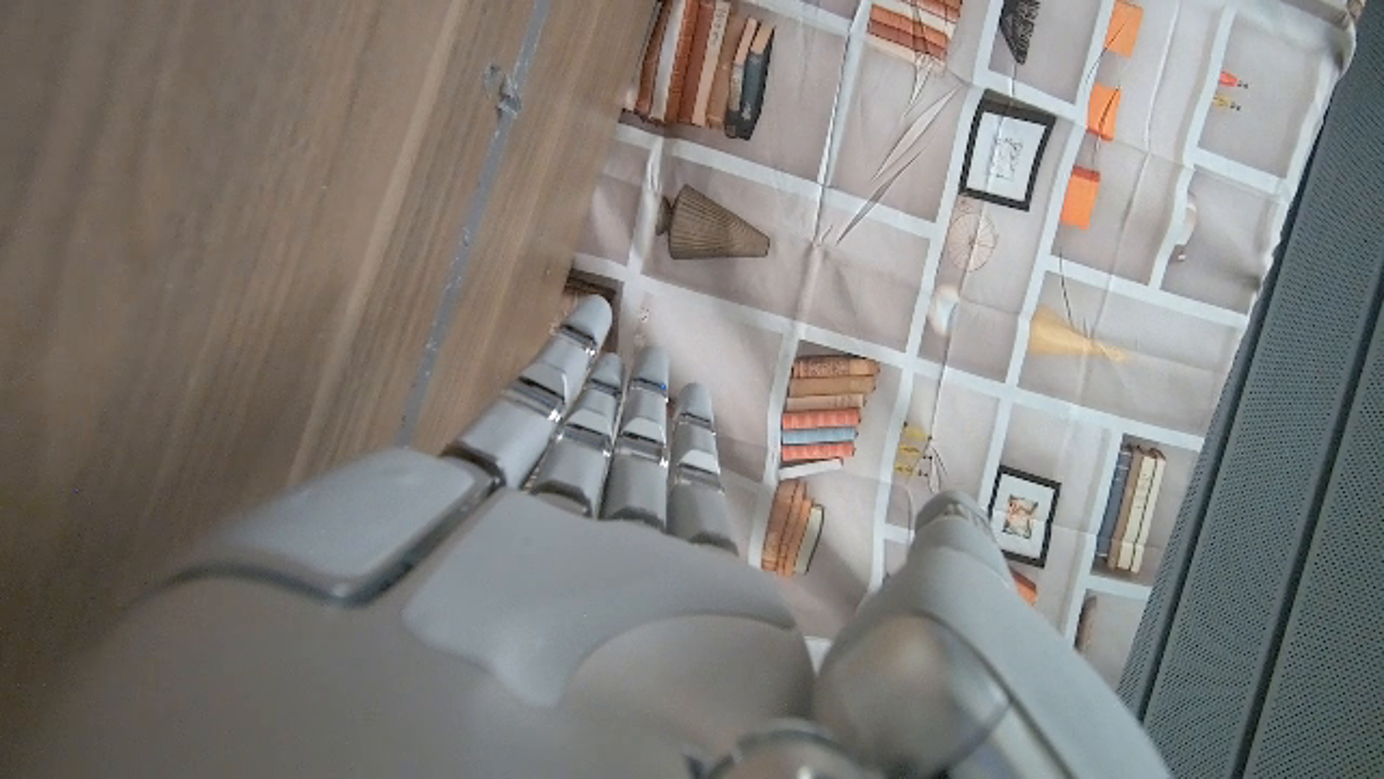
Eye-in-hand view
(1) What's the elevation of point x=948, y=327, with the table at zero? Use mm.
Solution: 450 mm
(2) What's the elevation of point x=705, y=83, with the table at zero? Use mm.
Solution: 79 mm
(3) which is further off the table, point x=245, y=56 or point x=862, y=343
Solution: point x=862, y=343
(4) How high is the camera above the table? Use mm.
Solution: 136 mm
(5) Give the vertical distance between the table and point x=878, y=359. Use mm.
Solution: 378 mm
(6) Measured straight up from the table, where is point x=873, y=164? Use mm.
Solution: 292 mm
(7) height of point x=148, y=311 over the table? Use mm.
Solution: 0 mm
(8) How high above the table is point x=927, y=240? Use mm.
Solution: 386 mm
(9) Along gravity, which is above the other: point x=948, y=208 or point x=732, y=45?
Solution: point x=948, y=208
